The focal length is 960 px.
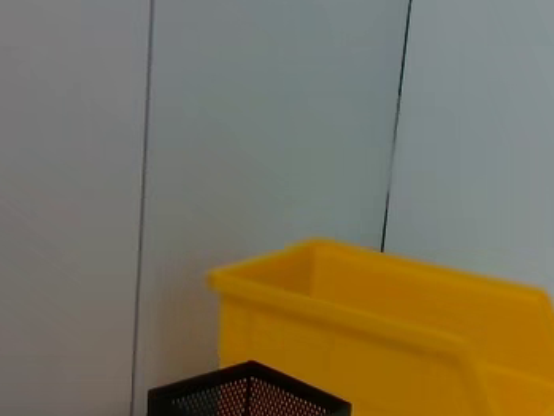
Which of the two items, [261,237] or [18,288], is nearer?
[18,288]

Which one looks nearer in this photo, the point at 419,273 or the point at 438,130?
the point at 419,273

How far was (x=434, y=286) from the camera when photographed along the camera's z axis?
2.232 ft

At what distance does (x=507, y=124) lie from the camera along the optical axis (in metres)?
0.912

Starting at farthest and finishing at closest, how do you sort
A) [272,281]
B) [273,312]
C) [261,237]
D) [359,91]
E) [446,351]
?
[359,91], [261,237], [272,281], [273,312], [446,351]

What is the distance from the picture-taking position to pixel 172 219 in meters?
0.669

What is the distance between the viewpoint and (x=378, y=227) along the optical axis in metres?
0.979

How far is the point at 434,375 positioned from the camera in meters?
0.552

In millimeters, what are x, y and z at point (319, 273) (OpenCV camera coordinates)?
(32, 50, 729)

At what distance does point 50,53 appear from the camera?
54.6 centimetres

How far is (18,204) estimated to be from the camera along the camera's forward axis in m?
0.546

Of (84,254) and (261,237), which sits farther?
(261,237)

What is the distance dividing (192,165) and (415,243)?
0.368 m

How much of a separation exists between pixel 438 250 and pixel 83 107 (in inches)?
19.32

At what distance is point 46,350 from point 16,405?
3.7 centimetres

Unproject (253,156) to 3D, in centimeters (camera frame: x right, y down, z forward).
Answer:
(-1.8, -4.0, 74.4)

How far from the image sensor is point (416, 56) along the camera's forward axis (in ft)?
3.112

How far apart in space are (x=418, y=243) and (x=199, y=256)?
34.0cm

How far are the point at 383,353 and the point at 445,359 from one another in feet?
0.129

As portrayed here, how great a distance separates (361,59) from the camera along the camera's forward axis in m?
0.874

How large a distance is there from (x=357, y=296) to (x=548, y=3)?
348 millimetres

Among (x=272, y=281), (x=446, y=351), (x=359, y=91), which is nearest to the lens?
(x=446, y=351)

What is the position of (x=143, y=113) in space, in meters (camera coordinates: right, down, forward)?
(-0.086, -0.061, 0.623)
